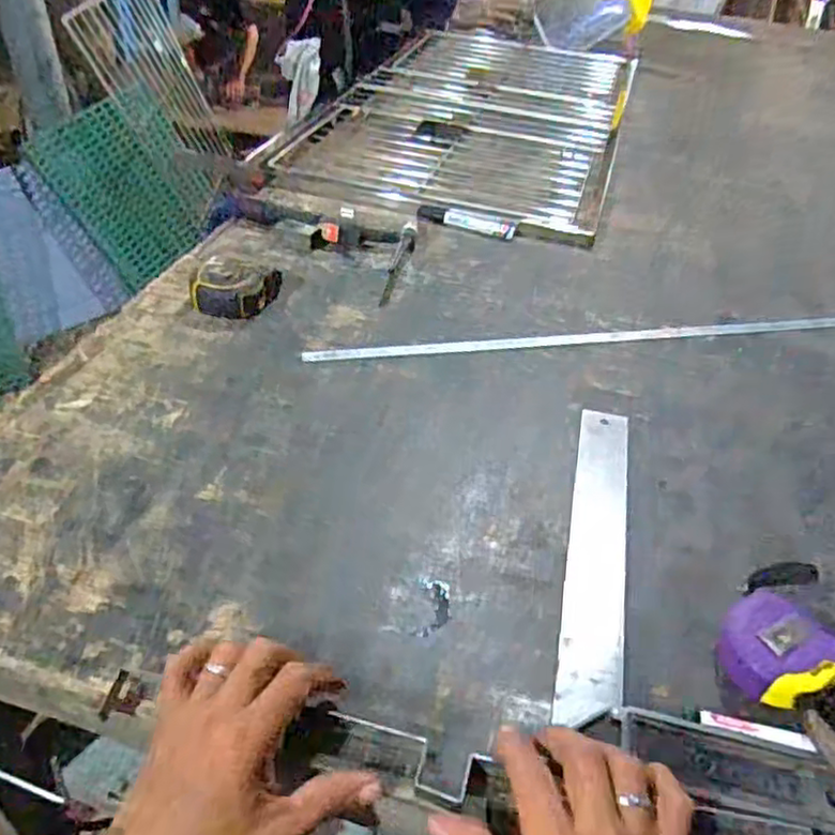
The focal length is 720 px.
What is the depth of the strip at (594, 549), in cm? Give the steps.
Edges: (615, 415), (584, 722)
Actual size ~ 24.2 cm
Size in pixels = sqrt((615 - 584)**2 + (722 - 415)**2) = 309 px
Distance from the camera = focal length * actual size / size in pixels = 720 * 24.2 / 309 = 56.4 cm
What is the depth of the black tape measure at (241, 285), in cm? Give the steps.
Edges: (189, 289), (280, 289)
Actual size ~ 9.9 cm
Size in pixels = 280 - 189 = 91 px
Distance from the camera = focal length * actual size / size in pixels = 720 * 9.9 / 91 = 78.3 cm
